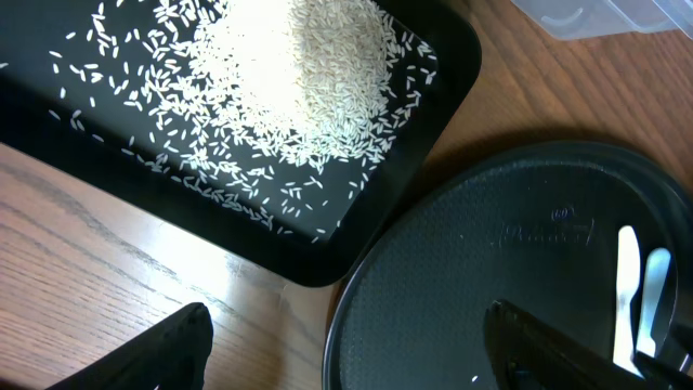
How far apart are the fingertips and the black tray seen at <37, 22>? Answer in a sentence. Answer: The separation between the fingertips and the black tray seen at <37, 22> measures 9.5 in.
